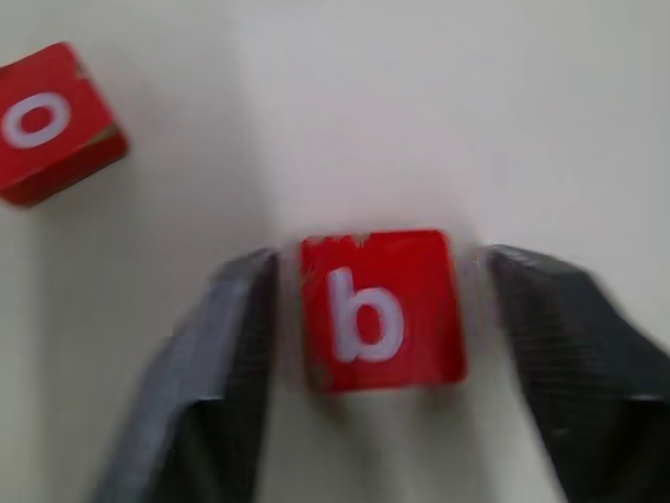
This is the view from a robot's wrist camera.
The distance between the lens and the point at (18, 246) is 10.3 centimetres.
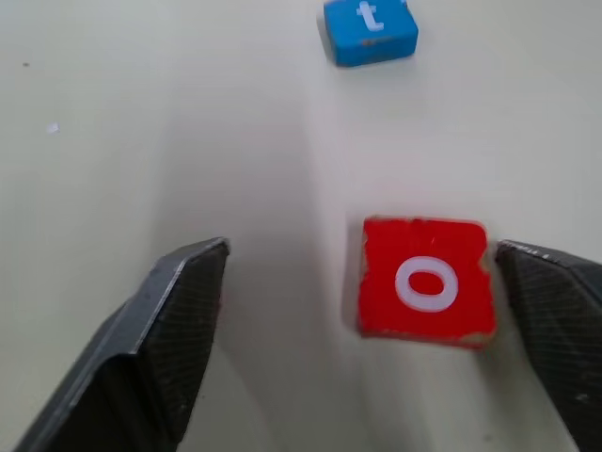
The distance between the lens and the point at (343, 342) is 9.6 centimetres.
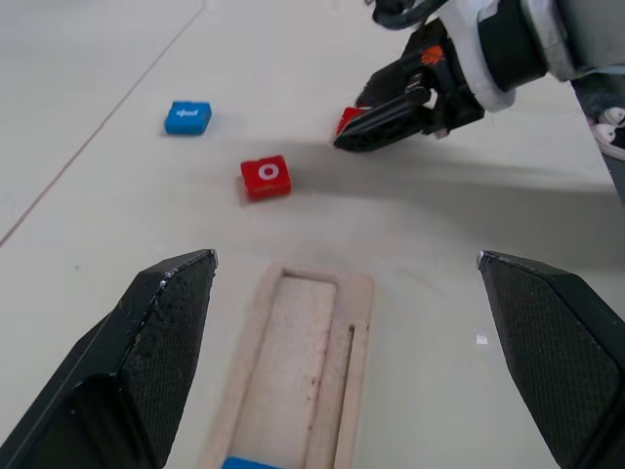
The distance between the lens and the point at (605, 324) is 6.4 centimetres.
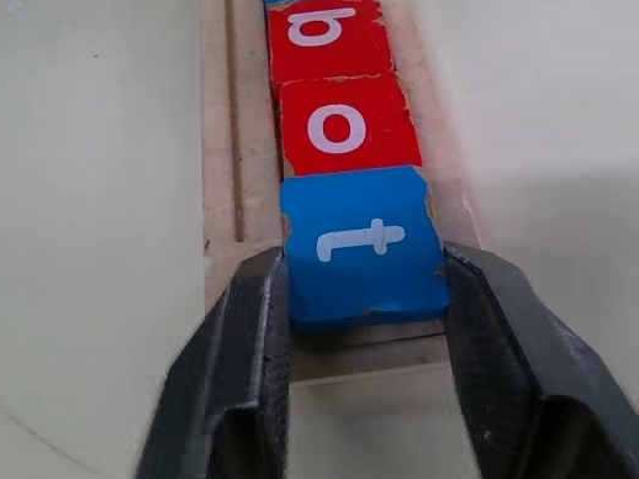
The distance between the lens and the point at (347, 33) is 12.4 centimetres.
